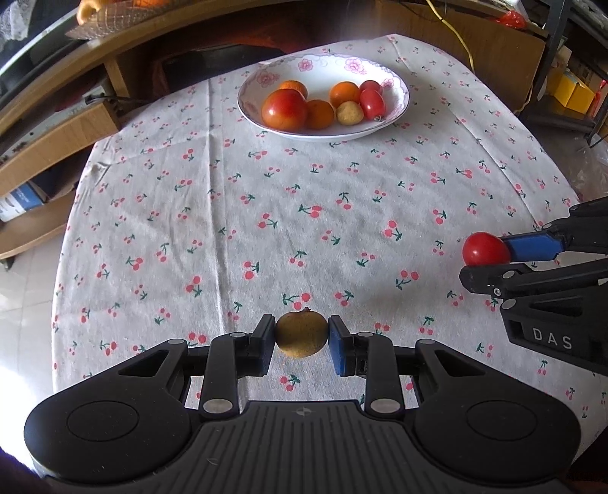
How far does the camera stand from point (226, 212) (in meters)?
0.24

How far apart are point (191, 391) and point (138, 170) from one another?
0.24 m

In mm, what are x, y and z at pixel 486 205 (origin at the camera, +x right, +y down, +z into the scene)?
(171, -48, 222)

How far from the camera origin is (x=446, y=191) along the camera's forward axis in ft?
0.76

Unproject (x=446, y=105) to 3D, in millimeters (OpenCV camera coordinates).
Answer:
(183, -193, 291)

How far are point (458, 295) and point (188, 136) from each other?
0.32 metres

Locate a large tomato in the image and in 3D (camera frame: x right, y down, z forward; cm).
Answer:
(284, 110), at (-1.7, -12.7, 22.5)

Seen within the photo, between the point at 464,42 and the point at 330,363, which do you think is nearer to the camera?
the point at 330,363

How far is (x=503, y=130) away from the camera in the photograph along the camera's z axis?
0.27m

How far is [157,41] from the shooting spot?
0.36m

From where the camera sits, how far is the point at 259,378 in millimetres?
174

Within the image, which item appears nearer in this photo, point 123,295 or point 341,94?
point 123,295

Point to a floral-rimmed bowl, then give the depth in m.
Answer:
[399, 110], 0.242 m

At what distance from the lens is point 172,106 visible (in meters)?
0.33

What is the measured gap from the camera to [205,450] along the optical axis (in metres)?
0.04

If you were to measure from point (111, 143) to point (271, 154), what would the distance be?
25.1cm

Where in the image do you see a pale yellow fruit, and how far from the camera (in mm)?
[349,113], 250 mm

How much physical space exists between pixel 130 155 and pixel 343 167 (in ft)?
0.84

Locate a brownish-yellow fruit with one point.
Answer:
(301, 333)

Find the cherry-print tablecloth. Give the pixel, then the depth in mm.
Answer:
(266, 213), 233 mm

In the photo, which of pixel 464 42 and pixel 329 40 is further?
pixel 329 40

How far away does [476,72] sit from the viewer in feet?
1.30
